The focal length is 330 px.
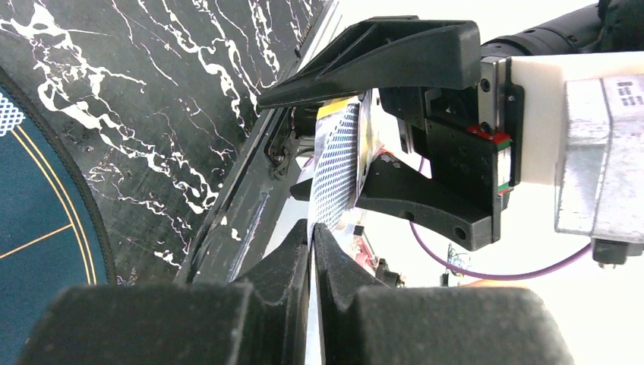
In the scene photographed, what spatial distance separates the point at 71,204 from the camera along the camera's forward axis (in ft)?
0.865

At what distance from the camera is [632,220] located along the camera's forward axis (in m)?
0.094

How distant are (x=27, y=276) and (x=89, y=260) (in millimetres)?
44

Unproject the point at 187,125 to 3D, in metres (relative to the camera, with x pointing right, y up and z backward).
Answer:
(-0.144, 0.068, -0.369)

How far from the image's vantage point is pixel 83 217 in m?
0.273

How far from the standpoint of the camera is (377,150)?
22.9 cm

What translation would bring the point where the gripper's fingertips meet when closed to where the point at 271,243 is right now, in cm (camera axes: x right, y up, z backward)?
(-7.2, -7.9, -40.1)

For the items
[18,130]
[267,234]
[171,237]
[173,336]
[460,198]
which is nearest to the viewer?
[173,336]

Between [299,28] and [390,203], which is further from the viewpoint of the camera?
[299,28]

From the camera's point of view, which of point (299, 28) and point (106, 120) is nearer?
point (106, 120)

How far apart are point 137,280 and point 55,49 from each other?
21.7 cm

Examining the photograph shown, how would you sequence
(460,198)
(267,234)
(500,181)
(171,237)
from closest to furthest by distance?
1. (500,181)
2. (460,198)
3. (171,237)
4. (267,234)

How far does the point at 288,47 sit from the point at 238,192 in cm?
25.5

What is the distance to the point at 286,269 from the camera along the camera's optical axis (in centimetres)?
8.7

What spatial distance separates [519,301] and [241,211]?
0.460m

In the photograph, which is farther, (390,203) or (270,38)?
(270,38)

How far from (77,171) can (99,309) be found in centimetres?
29.2

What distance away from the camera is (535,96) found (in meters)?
0.129

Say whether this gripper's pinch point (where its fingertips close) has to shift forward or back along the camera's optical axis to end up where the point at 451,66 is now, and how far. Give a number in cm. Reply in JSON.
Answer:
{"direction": "back", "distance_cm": 2.5}

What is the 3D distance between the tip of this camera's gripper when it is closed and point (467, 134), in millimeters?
85

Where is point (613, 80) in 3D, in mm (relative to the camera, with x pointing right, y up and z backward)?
(93, 33, -101)

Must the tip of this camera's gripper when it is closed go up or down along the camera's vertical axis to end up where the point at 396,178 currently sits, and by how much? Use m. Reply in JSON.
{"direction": "up", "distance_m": 0.022}

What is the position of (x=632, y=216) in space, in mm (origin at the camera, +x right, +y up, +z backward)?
(91, -9, -94)

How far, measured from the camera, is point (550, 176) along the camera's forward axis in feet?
0.451

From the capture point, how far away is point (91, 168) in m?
0.279

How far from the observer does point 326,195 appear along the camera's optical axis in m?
0.155

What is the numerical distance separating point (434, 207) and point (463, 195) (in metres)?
0.017
